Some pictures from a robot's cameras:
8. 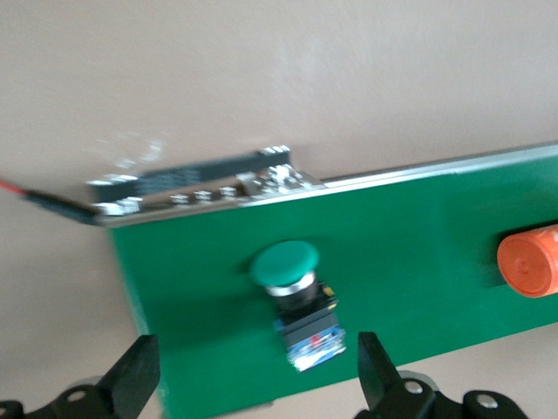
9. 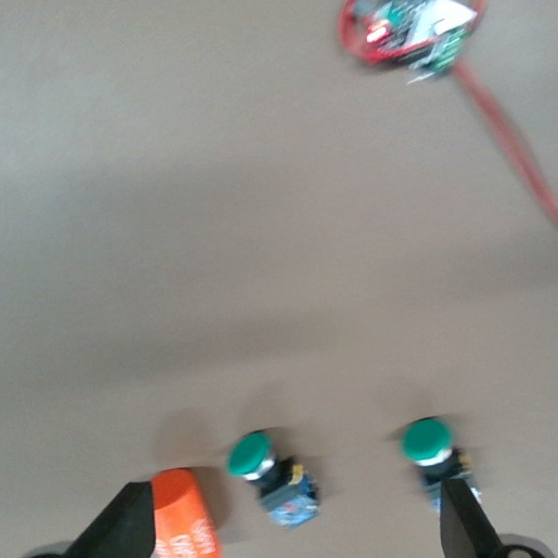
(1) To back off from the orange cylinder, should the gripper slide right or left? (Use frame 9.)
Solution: right
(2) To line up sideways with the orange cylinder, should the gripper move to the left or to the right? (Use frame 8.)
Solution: right
